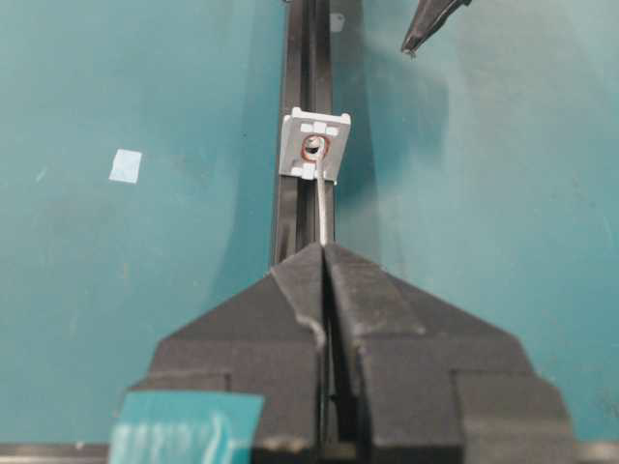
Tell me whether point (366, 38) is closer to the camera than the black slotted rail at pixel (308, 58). no
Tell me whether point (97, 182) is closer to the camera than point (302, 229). no
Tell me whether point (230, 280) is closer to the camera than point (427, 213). yes
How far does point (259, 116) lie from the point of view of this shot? Estimated at 29.3 cm.
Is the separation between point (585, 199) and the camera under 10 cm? no
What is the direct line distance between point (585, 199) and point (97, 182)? Best guess: 22.1 cm.
